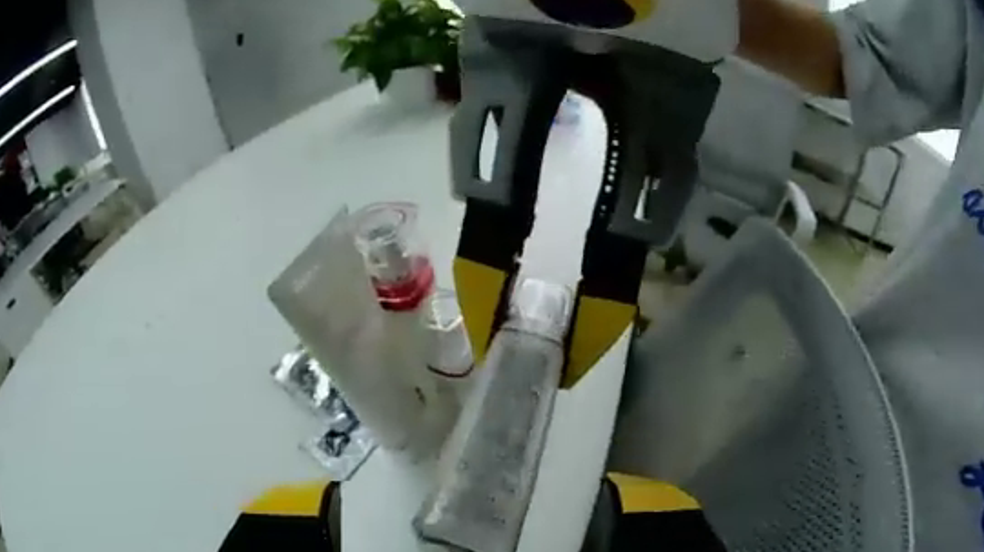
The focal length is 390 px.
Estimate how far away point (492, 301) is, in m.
0.140
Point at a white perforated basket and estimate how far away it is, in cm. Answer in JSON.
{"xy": [755, 398], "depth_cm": 17.4}
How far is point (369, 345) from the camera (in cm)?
18.8
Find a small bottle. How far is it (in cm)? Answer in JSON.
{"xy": [471, 516], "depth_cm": 8.8}
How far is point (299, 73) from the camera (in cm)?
218.7
